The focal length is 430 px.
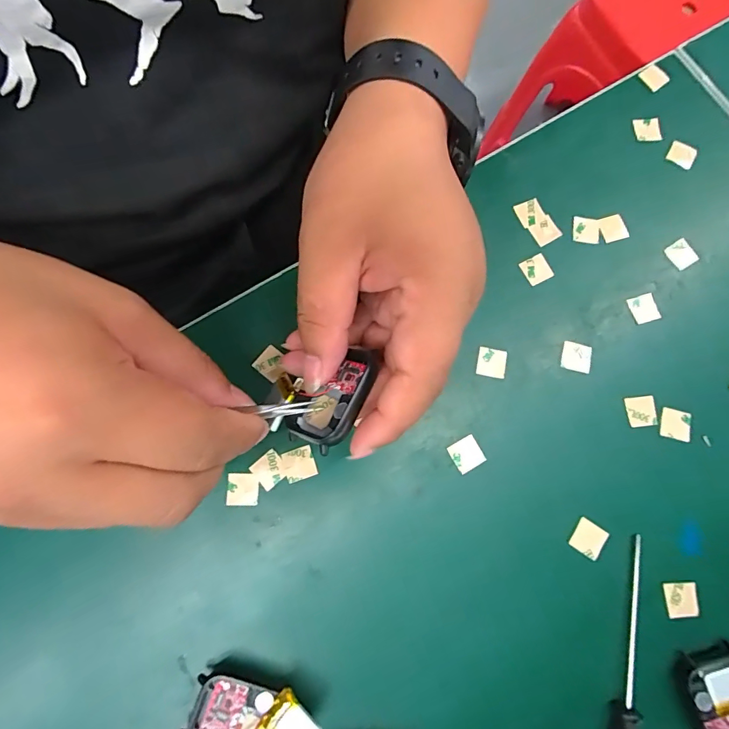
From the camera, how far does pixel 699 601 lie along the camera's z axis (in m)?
0.208

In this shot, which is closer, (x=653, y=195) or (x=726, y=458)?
(x=726, y=458)

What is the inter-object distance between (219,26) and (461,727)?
0.342 m

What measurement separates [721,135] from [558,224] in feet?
0.412

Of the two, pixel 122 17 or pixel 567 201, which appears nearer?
pixel 122 17

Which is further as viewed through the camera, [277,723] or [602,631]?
[602,631]

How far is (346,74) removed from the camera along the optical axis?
0.187 metres

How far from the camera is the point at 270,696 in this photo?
18.7cm

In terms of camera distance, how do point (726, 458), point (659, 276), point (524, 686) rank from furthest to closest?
1. point (659, 276)
2. point (726, 458)
3. point (524, 686)

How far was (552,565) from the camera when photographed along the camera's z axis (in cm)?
21.1

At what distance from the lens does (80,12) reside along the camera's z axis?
162 mm

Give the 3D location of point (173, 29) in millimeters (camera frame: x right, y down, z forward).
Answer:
(-86, -150, 191)

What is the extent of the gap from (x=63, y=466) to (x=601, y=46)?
35.22 inches

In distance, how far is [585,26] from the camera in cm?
69.0

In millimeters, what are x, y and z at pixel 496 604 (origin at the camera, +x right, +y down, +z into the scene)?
(65, 118, 209)

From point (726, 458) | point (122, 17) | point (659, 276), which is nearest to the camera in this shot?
point (122, 17)

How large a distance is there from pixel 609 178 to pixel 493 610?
10.01 inches

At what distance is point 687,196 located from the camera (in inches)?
10.16

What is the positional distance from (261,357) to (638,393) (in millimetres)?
203

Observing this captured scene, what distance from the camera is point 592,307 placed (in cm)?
23.9

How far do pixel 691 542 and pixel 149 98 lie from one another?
342 mm

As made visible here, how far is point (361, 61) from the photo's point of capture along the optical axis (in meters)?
0.180

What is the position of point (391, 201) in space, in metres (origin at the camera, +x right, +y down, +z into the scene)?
(0.010, -0.060, 0.156)
